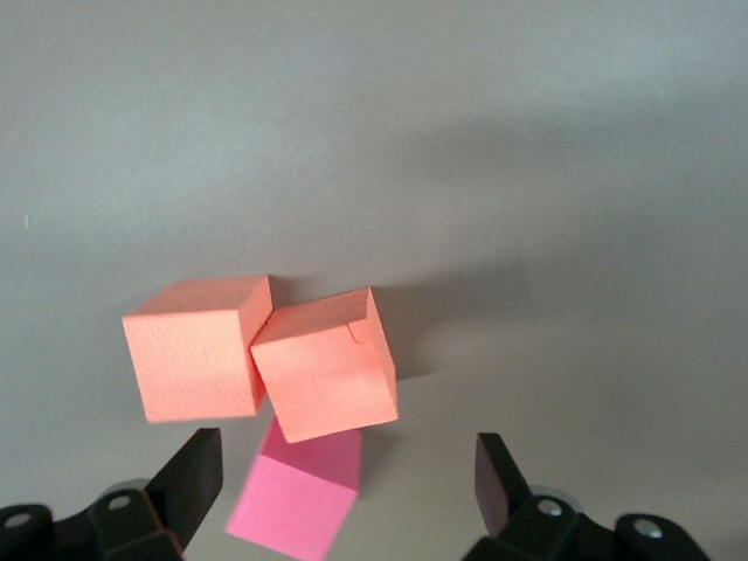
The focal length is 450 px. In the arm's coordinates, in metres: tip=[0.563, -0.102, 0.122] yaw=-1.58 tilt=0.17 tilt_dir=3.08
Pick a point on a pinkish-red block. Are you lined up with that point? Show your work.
Pinkish-red block: at (299, 493)
Spot straight below the gripper: (358, 373)
Error right in the image ≈ -0.035 m
Error up in the image ≈ -0.077 m
Image right, in the arm's axes = (cos(yaw), sin(yaw)) = (cos(-1.58), sin(-1.58)) = (-0.009, -1.000)
Image up, in the arm's axes = (-sin(yaw), cos(yaw)) = (1.000, -0.009)
Move = error right × image right + error up × image up = -0.035 × (-0.009, -1.000) + (-0.077) × (1.000, -0.009) = (-0.077, 0.036) m
Goal = tip + move = (0.563, -0.102) + (-0.077, 0.036) = (0.486, -0.066) m
Distance to move = √((-0.077)² + 0.036²) = 0.085 m
Lined up (within 0.02 m)? 0.085 ≥ 0.02, so no
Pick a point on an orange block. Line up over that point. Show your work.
Orange block: at (191, 336)
Spot straight below the gripper: (358, 373)
Error right in the image ≈ -0.082 m
Error up in the image ≈ 0.021 m
Image right, in the arm's axes = (cos(yaw), sin(yaw)) = (cos(-1.58), sin(-1.58)) = (-0.009, -1.000)
Image up, in the arm's axes = (-sin(yaw), cos(yaw)) = (1.000, -0.009)
Move = error right × image right + error up × image up = -0.082 × (-0.009, -1.000) + 0.021 × (1.000, -0.009) = (0.022, 0.082) m
Goal = tip + move = (0.563, -0.102) + (0.022, 0.082) = (0.585, -0.020) m
Distance to move = √(0.022² + 0.082²) = 0.085 m
Already lined up (within 0.02 m)? 0.085 ≥ 0.02, so no
